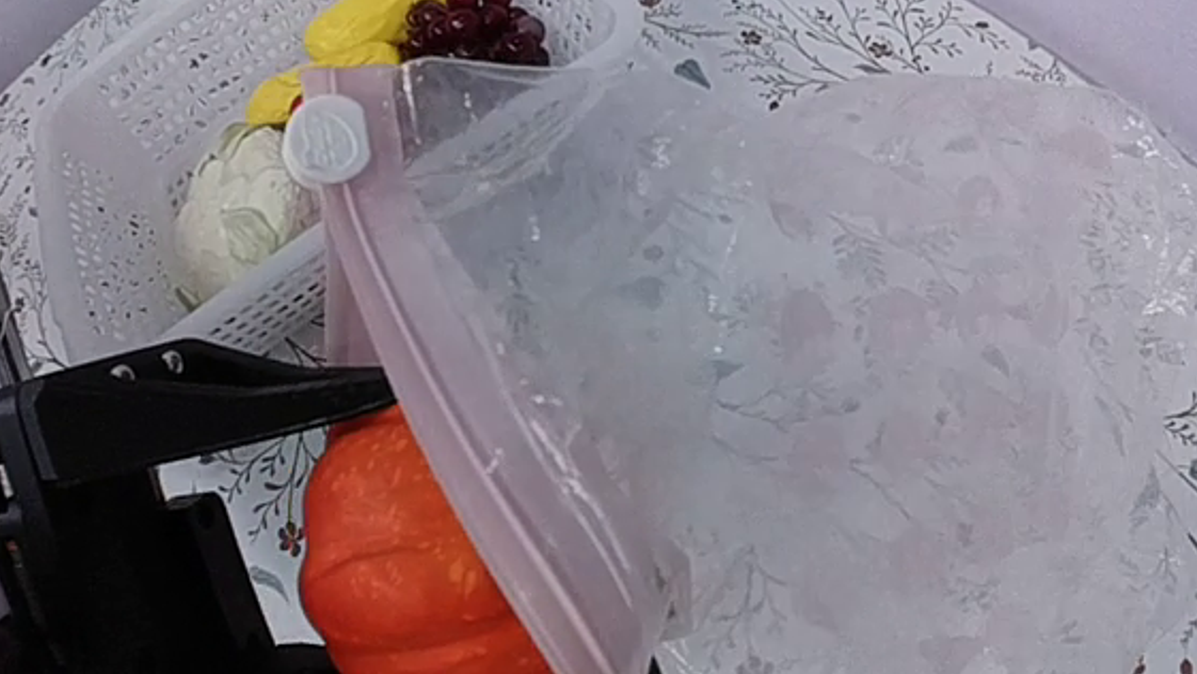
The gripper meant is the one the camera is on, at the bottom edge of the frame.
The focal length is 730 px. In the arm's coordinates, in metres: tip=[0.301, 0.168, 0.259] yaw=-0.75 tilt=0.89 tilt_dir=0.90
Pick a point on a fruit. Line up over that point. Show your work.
Fruit: at (419, 581)
Going straight down, the gripper lands at: (660, 637)
Gap right in the image ≈ -0.034 m
Gap up in the image ≈ 0.013 m
Image right, in the arm's axes = (cos(yaw), sin(yaw)) = (cos(-0.75), sin(-0.75)) = (0.732, -0.682)
Image up, in the arm's axes = (-sin(yaw), cos(yaw)) = (0.682, 0.732)
Move = gap right × image right + gap up × image up = -0.034 × (0.732, -0.682) + 0.013 × (0.682, 0.732) = (-0.016, 0.033) m
Goal = tip + move = (0.301, 0.168) + (-0.016, 0.033) = (0.285, 0.201) m
Length of the move = √((-0.016)² + 0.033²) = 0.037 m
Lined up before the move (within 0.02 m)? 0.037 ≥ 0.02, so no
